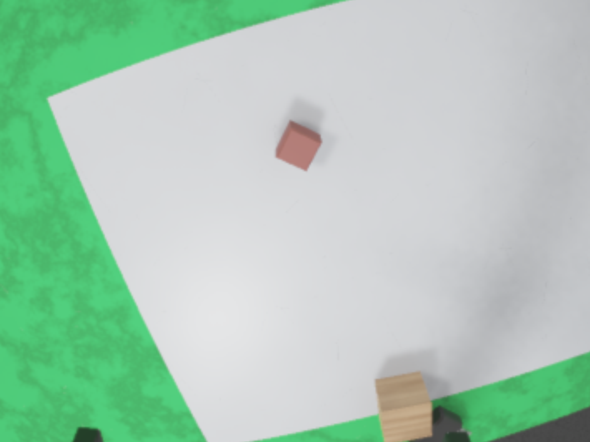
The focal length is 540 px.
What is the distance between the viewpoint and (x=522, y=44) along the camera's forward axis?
0.939 feet

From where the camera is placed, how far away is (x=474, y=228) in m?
0.33

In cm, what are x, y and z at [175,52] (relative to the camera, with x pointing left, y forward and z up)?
(6.6, 28.4, 9.4)

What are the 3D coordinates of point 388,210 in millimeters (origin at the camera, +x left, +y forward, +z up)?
(-57, 327, 7)

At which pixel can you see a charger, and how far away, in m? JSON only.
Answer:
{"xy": [441, 424], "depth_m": 0.382}

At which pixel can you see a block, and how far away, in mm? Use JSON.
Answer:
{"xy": [403, 407], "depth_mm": 349}

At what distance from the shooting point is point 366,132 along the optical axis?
306 mm

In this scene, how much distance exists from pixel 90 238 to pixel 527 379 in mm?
342

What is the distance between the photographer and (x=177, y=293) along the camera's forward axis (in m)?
0.35

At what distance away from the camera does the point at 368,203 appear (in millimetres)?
325

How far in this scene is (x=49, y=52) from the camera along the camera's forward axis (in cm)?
27.9

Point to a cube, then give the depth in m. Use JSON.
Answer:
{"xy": [298, 145], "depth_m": 0.289}

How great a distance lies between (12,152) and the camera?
302 millimetres

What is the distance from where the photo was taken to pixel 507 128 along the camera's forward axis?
0.31 metres
